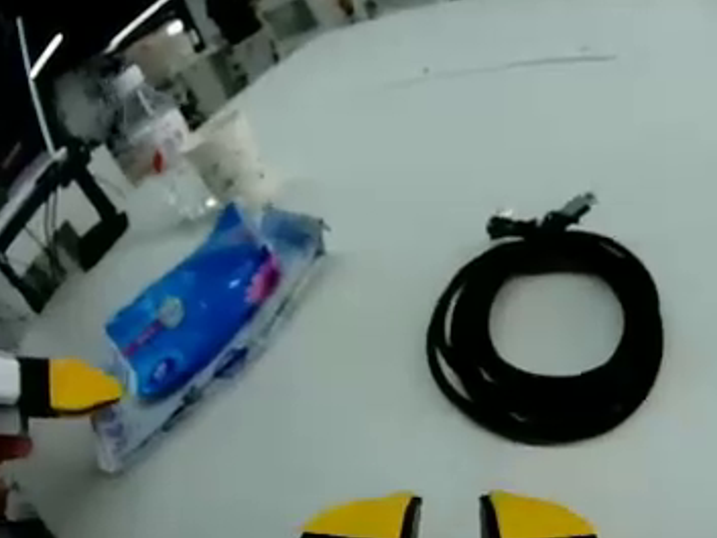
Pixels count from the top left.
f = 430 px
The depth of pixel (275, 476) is 183 millimetres.
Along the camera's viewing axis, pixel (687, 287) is 157 millimetres out.
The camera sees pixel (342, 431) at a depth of 186 millimetres.
